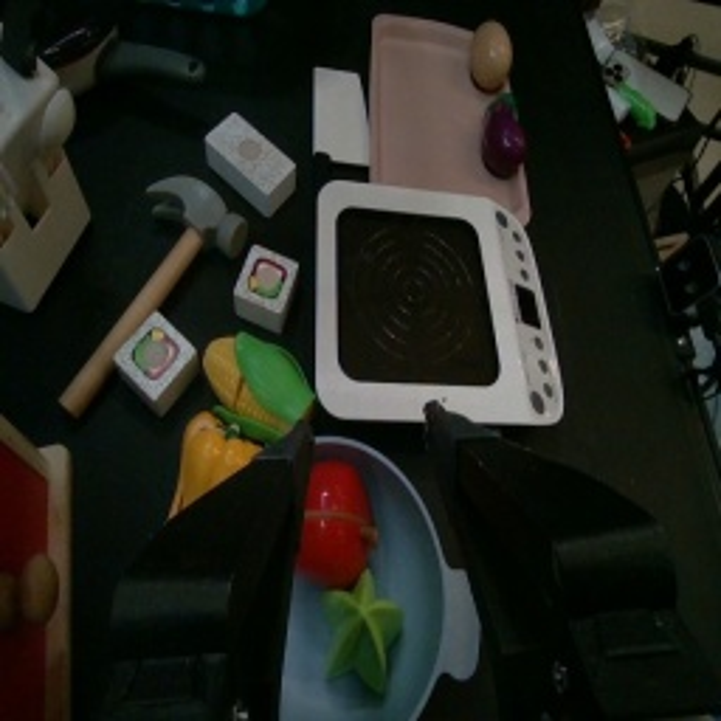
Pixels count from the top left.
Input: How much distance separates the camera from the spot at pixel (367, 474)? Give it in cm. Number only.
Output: 29.5
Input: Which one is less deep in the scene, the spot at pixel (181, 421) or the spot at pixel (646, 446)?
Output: spot at pixel (181, 421)
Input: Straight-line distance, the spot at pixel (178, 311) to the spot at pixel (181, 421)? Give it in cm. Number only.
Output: 7.2
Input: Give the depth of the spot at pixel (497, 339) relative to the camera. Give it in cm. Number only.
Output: 36.4
